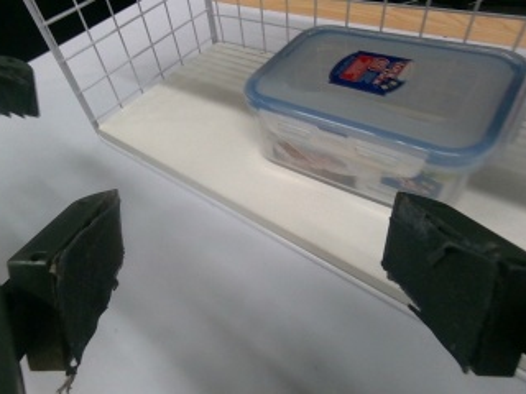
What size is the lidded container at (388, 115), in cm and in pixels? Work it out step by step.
Actual size: about 12.0 cm
Opposite edges: (247, 98), (510, 136)
Size in the image = sqrt((510 - 247)^2 + (136 - 98)^2) = 266 px
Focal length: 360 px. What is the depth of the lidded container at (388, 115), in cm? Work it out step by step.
Distance from the camera = focal length * actual size / size in the image = 360 * 12.0 / 266 = 16.2 cm
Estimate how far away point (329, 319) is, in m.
0.172
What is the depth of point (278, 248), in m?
0.204
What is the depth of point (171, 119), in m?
0.282
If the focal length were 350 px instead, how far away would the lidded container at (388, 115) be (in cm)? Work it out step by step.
Distance from the camera = focal length * actual size / size in the image = 350 * 12.0 / 266 = 15.8 cm
